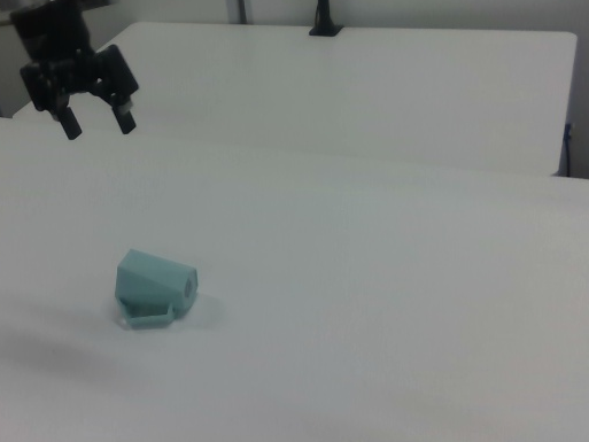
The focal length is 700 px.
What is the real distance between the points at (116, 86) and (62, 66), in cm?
7.5
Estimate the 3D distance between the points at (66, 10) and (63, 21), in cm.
1.2
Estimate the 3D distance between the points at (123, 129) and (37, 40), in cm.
13.8
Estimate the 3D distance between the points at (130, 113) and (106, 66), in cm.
6.8
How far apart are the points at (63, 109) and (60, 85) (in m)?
0.044
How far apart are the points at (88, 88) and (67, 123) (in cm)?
8.5
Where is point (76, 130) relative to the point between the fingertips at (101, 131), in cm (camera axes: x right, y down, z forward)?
-3.6, -0.3, 2.3
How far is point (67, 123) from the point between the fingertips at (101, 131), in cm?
4.7
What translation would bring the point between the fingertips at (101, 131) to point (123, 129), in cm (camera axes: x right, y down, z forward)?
3.2, 0.0, -3.7
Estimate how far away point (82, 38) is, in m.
0.782
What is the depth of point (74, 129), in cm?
87.5
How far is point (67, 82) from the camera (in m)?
0.817
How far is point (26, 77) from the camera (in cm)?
84.4
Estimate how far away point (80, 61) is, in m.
0.788
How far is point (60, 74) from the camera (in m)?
0.813
